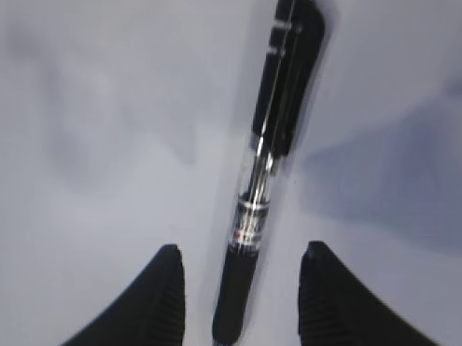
TCP to the pen @ 298,31 along tool axis = 0.043 metres.
the pen @ 298,31 left-right offset = 0.019 metres right.
TCP vertical move in camera frame for the pen @ 298,31 = Up.
